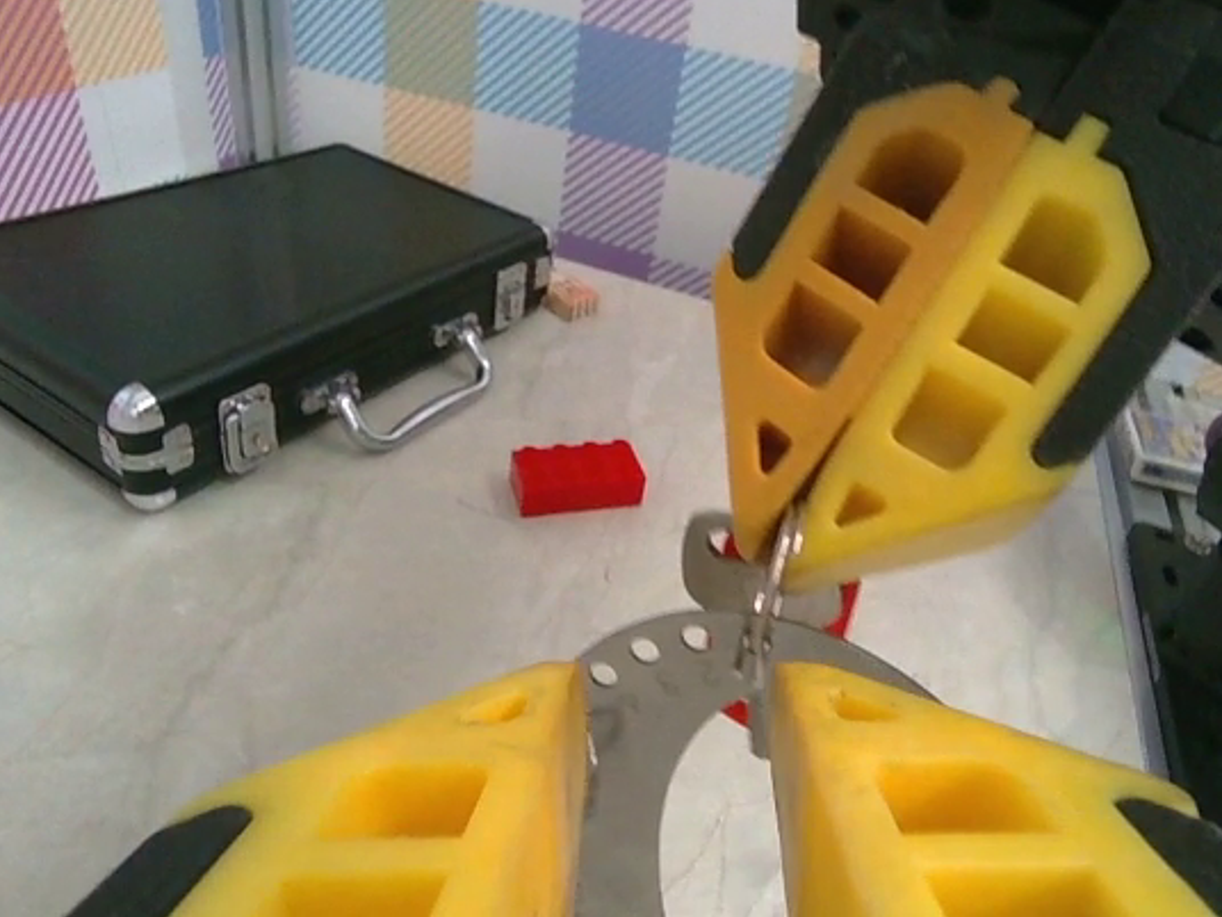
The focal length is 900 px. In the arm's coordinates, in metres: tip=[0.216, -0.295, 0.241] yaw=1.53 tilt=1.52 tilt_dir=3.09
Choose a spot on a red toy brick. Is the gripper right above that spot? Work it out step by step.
Red toy brick: at (564, 475)
Where the gripper would land: below the picture
Gap right in the picture ≈ -0.026 m
Gap up in the picture ≈ 0.304 m
Picture right, in the arm's axes = (cos(yaw), sin(yaw)) = (cos(1.53), sin(1.53)) = (0.041, 0.999)
Picture up, in the arm's axes = (-sin(yaw), cos(yaw)) = (-0.999, 0.041)
Move = gap right × picture right + gap up × picture up = -0.026 × (0.041, 0.999) + 0.304 × (-0.999, 0.041) = (-0.305, -0.014) m
Target = tip + move = (0.216, -0.295) + (-0.305, -0.014) = (-0.089, -0.309) m
Length of the move = √((-0.305)² + (-0.014)²) = 0.305 m
Lined up (within 0.02 m)? 0.305 ≥ 0.02, so no
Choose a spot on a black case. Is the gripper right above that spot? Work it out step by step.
Black case: at (169, 327)
Where the gripper would land: below the picture
Gap right in the picture ≈ -0.220 m
Gap up in the picture ≈ 0.317 m
Picture right, in the arm's axes = (cos(yaw), sin(yaw)) = (cos(1.53), sin(1.53)) = (0.041, 0.999)
Picture up, in the arm's axes = (-sin(yaw), cos(yaw)) = (-0.999, 0.041)
Move = gap right × picture right + gap up × picture up = -0.220 × (0.041, 0.999) + 0.317 × (-0.999, 0.041) = (-0.326, -0.207) m
Target = tip + move = (0.216, -0.295) + (-0.326, -0.207) = (-0.110, -0.502) m
Length of the move = √((-0.326)² + (-0.207)²) = 0.386 m
Lined up (within 0.02 m)? 0.386 ≥ 0.02, so no
